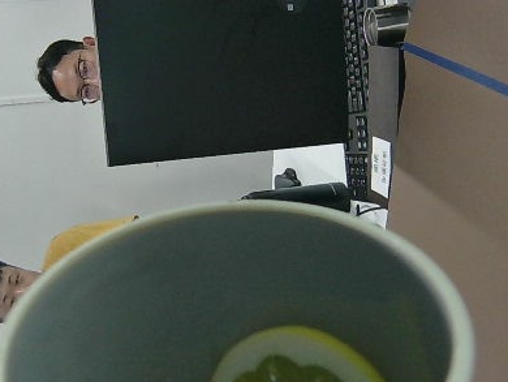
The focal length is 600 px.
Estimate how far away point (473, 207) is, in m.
0.604
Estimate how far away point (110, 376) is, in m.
0.145
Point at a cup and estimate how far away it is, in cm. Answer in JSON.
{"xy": [110, 351], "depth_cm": 14.5}
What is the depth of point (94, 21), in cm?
70.3
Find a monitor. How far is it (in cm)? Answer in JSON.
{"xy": [219, 26], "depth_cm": 73.5}
